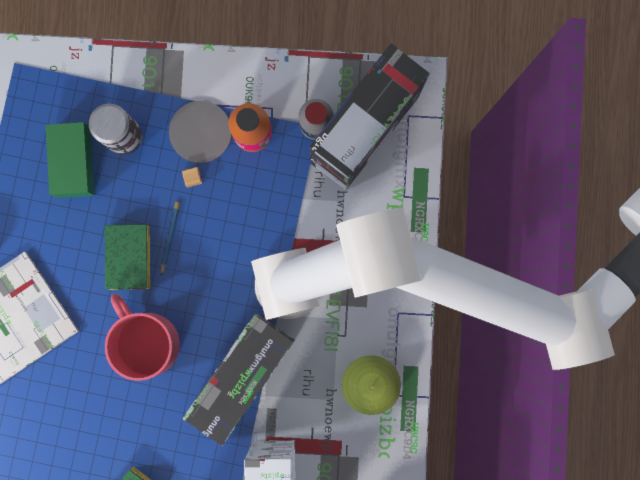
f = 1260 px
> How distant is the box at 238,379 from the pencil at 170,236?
0.24 m
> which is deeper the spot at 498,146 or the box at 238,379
The spot at 498,146
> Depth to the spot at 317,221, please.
1.78 m
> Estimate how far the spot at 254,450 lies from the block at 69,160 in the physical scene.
0.47 m
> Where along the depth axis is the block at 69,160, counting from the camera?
1.73 m
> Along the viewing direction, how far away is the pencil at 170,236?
1.77 m
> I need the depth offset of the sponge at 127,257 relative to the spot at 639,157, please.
-0.84 m
